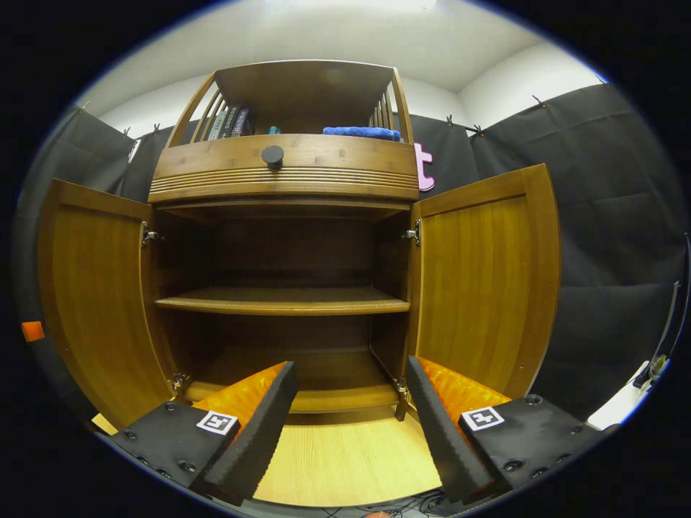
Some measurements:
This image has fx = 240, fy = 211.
Q: I need to know: is the surface at (273, 343) nearer the camera than the bare inner shelf seen at (281, 301) is? Answer yes or no.
A: No.
Q: which is deeper the wooden shoe cabinet seen at (285, 169) or the surface at (225, 226)
A: The surface at (225, 226).
Q: distance from camera to the surface at (458, 331)? No need to be exact. Spell it out.
A: Thirteen inches.
Q: how far away is the blue cloth seen at (360, 132) from the camera in this shot
No need to be exact. Spell it out.
A: Eighteen inches.
